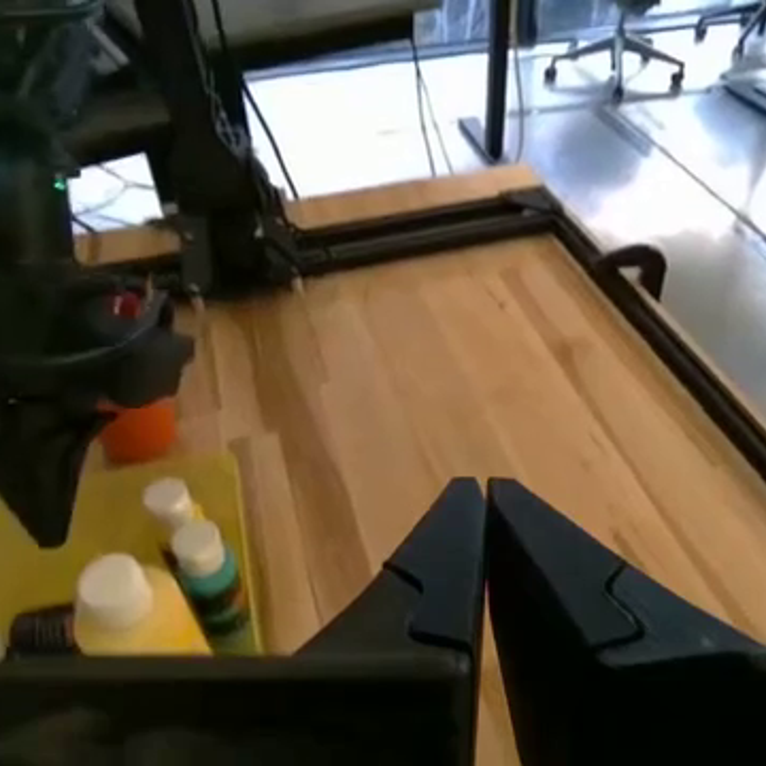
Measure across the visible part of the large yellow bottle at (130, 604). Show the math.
True span ≈ 5.1 cm
Endpoints: (77, 604), (186, 604)
Apparent span = 186 - 77 = 109 px
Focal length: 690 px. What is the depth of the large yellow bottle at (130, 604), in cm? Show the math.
Distance = focal length * true span / apparent span = 690 * 5.1 / 109 = 32.3 cm
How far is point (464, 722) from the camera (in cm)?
3.7
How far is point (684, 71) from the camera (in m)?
3.433
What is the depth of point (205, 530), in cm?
40.3
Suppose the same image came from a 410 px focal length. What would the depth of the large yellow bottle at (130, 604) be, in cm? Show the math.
Distance = focal length * true span / apparent span = 410 * 5.1 / 109 = 19.2 cm
